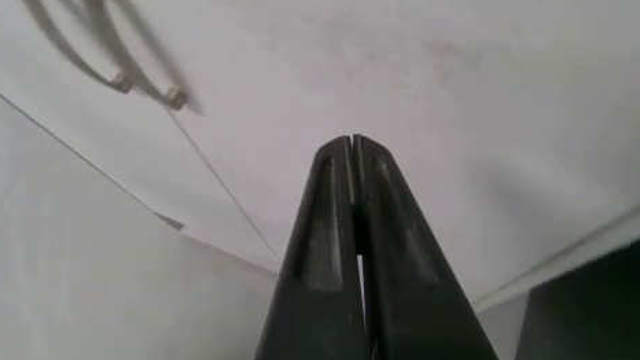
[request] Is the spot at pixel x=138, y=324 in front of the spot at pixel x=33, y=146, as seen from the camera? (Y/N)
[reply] Y
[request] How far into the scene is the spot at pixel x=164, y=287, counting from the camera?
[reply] 93.5 cm
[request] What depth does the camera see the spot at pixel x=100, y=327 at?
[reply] 92.9 cm
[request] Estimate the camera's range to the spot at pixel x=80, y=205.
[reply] 104.7 cm
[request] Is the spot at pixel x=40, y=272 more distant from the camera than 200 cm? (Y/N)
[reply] N
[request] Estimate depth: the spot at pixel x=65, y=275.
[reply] 98.2 cm
